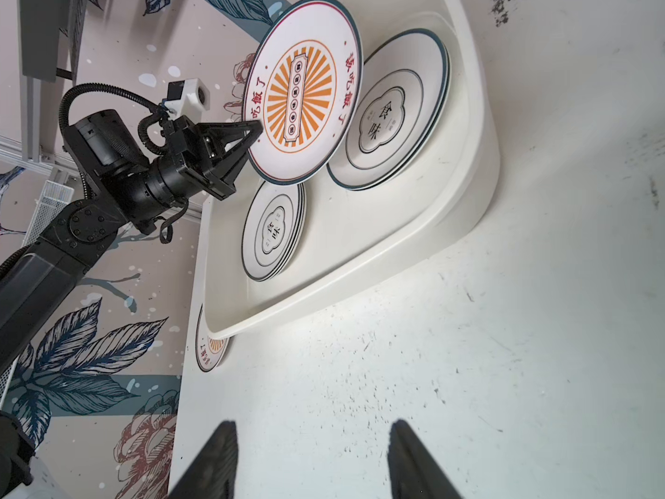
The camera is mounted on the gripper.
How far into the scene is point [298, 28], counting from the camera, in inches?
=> The camera is 13.5 in from point [298, 28].
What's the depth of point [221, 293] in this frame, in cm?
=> About 51.6 cm from the camera.
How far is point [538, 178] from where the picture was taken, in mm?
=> 257 mm from the camera.
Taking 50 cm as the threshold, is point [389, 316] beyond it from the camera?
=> no
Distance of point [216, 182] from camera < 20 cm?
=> no
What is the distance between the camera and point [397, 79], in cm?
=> About 38.2 cm from the camera.
